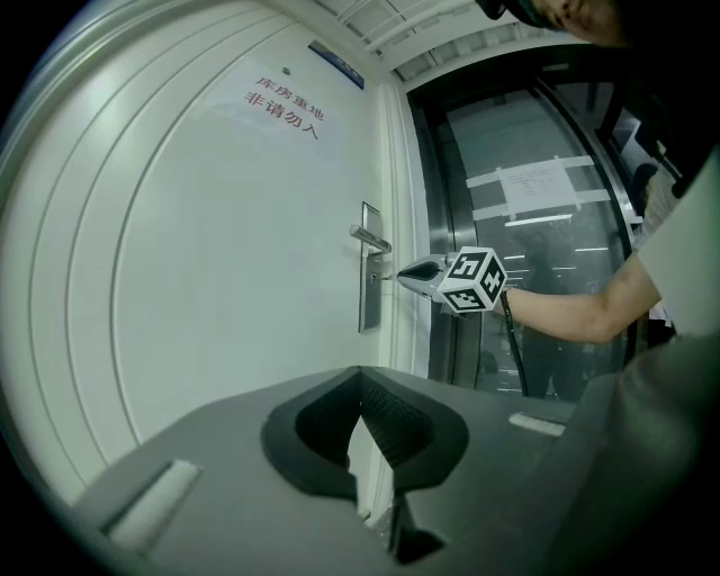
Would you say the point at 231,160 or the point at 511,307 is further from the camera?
the point at 511,307

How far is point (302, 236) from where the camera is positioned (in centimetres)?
28.7

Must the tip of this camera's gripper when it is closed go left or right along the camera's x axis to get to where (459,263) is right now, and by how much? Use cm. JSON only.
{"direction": "right", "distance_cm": 14.9}

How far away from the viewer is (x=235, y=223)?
0.204 m

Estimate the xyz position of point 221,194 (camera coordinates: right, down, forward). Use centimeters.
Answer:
(-19.6, -12.9, 18.4)

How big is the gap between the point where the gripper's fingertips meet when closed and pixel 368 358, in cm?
32.3

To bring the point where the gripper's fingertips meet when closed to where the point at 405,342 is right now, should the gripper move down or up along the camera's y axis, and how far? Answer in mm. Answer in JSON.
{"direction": "down", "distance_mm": 113}

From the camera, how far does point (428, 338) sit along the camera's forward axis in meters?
0.615

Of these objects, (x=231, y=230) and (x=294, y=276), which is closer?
(x=231, y=230)

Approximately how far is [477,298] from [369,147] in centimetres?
52.9

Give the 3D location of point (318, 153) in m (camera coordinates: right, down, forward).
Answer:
(-0.088, -0.287, 0.311)

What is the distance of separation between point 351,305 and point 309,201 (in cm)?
23.1

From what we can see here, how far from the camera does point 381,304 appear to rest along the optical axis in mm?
439

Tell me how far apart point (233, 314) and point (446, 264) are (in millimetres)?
353

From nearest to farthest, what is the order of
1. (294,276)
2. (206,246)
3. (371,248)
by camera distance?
(206,246), (294,276), (371,248)

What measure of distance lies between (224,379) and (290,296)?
161mm

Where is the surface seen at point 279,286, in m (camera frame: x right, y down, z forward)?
(-0.127, 0.003, 0.255)

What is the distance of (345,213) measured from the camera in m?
0.369

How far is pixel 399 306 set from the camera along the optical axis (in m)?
0.455

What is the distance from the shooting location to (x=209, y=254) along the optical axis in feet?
0.587

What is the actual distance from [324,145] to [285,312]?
1.222ft

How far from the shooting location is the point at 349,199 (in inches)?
14.90

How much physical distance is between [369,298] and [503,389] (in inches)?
28.97

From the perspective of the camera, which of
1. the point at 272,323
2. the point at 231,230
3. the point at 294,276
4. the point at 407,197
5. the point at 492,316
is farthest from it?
the point at 492,316

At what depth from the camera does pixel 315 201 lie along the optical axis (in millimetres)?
308

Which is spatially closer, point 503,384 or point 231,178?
point 231,178

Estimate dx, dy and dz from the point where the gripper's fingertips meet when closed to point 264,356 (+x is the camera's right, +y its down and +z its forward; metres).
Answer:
(-0.152, 0.057, 0.118)
